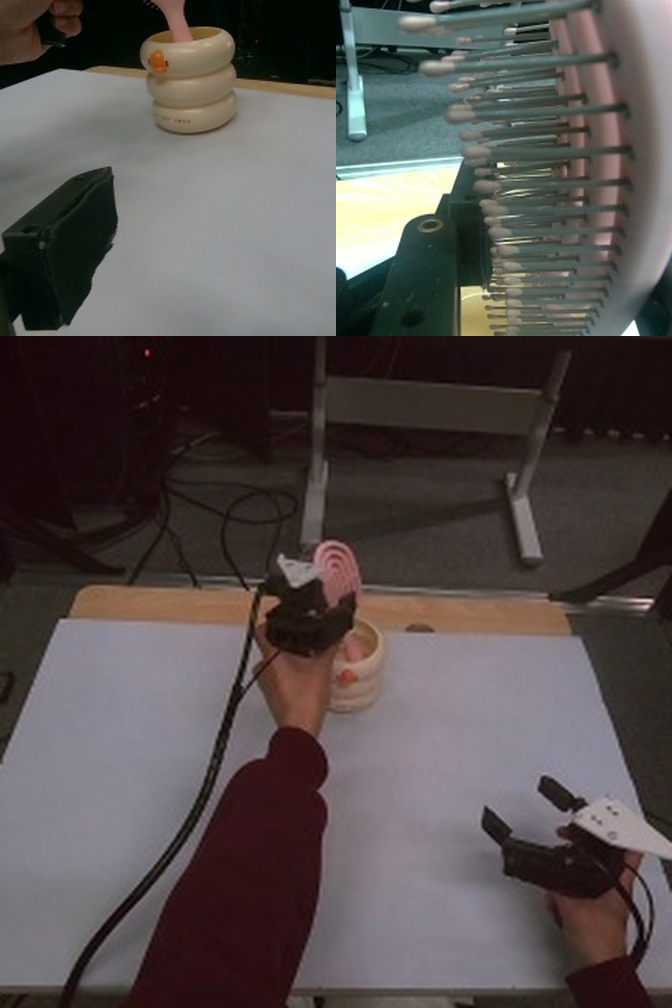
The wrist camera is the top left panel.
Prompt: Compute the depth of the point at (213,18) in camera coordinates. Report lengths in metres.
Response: 1.658 m

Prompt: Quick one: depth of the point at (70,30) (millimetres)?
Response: 282 mm

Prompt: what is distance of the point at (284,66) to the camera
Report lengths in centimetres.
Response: 176.5 cm

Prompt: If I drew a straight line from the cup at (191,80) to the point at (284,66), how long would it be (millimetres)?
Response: 1694 mm

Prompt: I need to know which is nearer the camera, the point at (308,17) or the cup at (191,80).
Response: the cup at (191,80)

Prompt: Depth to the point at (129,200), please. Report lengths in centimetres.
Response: 26.4 cm

